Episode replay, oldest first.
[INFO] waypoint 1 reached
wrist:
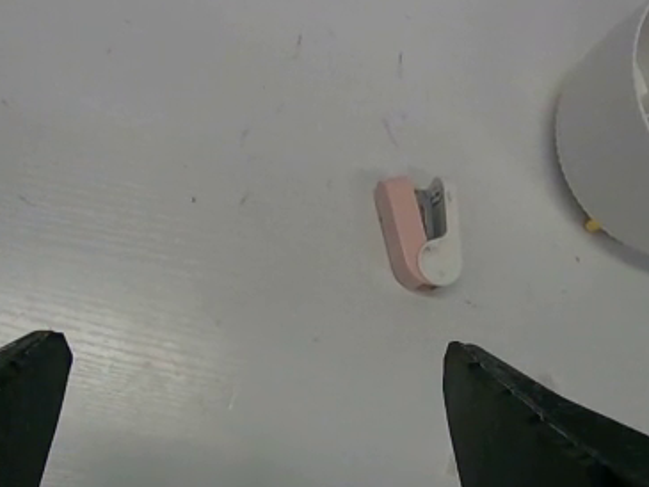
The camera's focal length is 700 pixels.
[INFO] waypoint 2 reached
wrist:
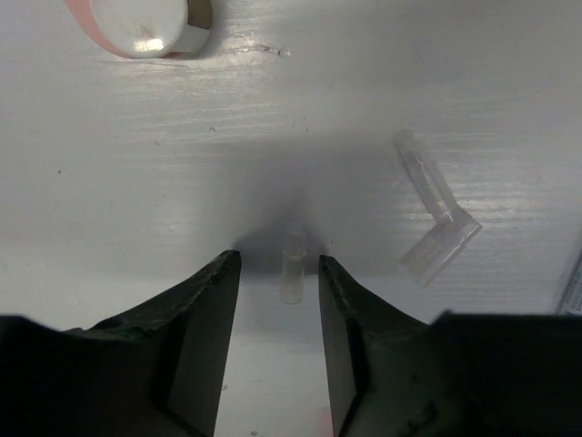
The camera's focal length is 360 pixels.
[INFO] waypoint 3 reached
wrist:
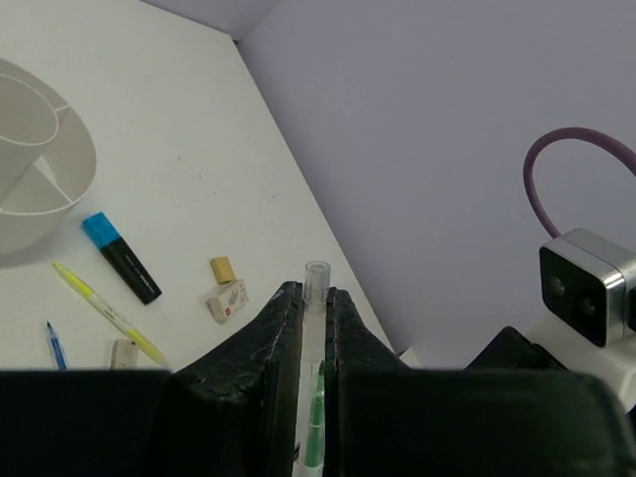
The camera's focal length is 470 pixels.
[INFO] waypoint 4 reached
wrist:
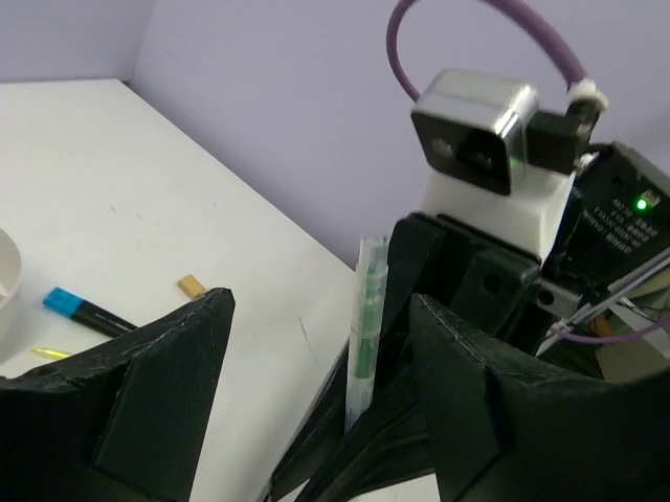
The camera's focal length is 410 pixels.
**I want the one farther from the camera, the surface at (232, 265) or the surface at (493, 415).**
surface at (232, 265)

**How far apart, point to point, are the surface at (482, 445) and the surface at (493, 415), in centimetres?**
1.0

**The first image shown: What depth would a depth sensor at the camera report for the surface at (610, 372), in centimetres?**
41.9

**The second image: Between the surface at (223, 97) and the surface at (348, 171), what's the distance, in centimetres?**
5.3

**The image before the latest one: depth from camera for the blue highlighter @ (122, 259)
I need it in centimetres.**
47.2

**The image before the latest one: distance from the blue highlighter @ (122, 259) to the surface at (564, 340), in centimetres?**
40.8

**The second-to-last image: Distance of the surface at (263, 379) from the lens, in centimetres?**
7.6

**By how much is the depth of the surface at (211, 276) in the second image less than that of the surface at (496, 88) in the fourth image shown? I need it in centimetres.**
3.2

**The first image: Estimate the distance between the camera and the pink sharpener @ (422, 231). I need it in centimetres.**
38.5

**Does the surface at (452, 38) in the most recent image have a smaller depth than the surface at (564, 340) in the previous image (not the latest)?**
nope

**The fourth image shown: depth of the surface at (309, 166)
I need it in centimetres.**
83.3

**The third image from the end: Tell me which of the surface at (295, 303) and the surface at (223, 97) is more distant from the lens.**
surface at (295, 303)

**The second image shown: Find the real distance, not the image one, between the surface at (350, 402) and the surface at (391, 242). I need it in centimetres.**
8.6

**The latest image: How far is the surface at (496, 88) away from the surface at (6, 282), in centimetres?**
44.4

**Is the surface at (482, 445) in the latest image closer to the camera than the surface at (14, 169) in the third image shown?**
yep

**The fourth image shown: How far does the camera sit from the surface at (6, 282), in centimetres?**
38.2

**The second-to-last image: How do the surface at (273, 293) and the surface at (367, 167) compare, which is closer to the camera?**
surface at (273, 293)

